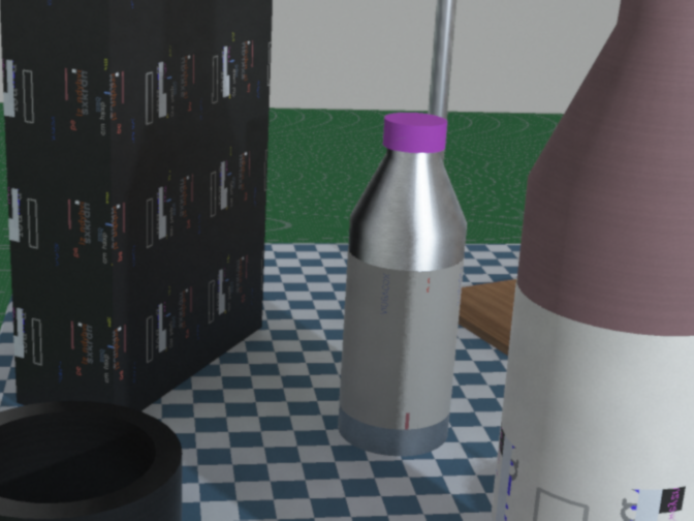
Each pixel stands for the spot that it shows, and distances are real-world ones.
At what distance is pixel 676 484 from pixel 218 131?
1.133 feet

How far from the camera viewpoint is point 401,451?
0.584 metres

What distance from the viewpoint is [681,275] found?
348 mm

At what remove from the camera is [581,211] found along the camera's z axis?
0.352 meters

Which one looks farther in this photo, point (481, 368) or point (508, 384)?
point (481, 368)

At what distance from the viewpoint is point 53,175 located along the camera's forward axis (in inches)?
22.15

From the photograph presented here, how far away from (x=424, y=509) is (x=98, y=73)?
250 mm

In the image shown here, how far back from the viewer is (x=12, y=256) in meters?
0.588

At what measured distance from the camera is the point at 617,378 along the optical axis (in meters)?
0.360

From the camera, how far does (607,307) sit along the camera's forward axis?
35.5cm

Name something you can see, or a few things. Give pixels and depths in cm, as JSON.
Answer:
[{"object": "bottle", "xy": [403, 296], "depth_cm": 55.7}]

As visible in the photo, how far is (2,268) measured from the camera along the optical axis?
2.822 meters

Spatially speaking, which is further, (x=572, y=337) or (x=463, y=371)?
(x=463, y=371)

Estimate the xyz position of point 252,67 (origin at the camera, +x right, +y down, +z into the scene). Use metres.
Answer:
(-0.053, -0.109, 0.658)

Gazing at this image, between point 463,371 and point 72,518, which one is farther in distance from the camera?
point 463,371

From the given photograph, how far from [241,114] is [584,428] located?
0.344m

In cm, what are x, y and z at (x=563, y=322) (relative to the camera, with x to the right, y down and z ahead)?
(6.7, 1.9, 36.5)

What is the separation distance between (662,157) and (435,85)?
40.5 centimetres
